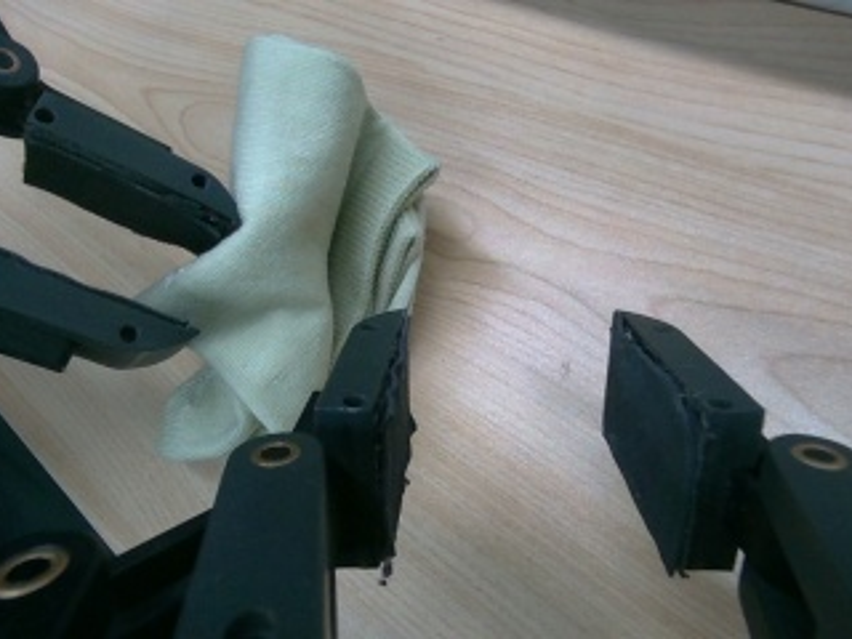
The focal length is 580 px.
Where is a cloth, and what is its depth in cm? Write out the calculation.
Position in the image: (318, 264)
Edges: (209, 456), (364, 91)
Span in the image = √((364 − 209)² + (456 − 91)²) = 397 px
True span ≈ 9.9 cm
Distance = focal length × true span / span in the image = 580 × 9.9 / 397 = 14.5 cm
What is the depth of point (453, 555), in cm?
13.5
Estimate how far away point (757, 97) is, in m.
0.154
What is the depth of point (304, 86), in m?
0.129
